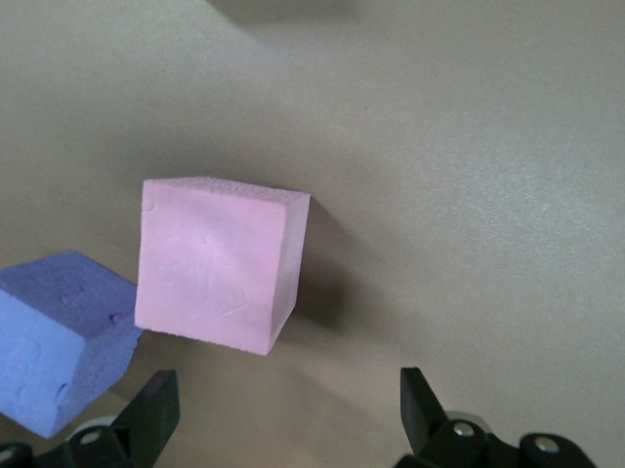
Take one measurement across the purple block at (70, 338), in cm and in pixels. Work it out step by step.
Actual size: about 9.0 cm
Endpoints: (70, 252), (70, 420)
Size in the image = 420 - 252 = 168 px
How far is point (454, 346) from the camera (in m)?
0.202
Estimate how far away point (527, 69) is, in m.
0.177
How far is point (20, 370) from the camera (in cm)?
17.1
